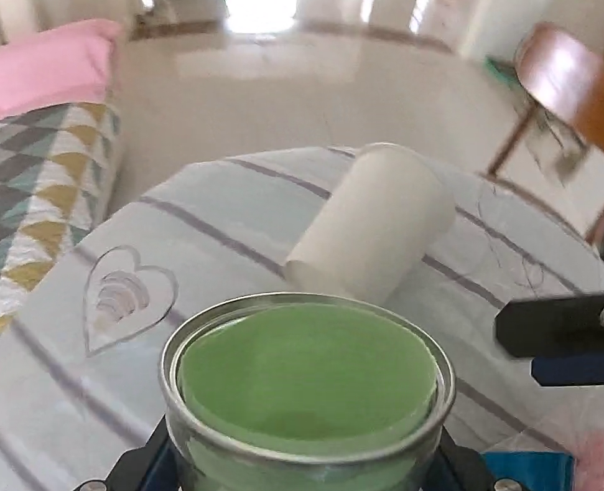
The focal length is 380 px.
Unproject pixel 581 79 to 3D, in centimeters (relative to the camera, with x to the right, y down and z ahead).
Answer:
(51.3, -34.0, 52.9)

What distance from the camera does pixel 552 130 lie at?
1.617 metres

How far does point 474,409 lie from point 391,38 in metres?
2.655

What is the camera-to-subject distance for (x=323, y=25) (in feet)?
7.559

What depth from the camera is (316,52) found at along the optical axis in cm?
198.2

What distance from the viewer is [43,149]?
769 millimetres

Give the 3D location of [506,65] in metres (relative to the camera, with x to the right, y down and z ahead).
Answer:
(1.516, -1.433, 2.380)

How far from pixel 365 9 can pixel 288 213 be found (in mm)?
2927

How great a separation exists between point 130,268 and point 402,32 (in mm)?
2866

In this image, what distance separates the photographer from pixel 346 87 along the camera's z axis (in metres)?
1.750

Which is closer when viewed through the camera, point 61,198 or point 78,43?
point 61,198

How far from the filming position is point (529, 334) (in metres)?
0.101

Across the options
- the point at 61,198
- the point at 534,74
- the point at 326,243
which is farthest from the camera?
the point at 61,198

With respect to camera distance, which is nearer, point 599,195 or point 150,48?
point 599,195

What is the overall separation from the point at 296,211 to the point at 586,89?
0.667m

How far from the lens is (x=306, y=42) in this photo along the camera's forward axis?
2.069 metres

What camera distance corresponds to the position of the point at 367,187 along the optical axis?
0.655ft
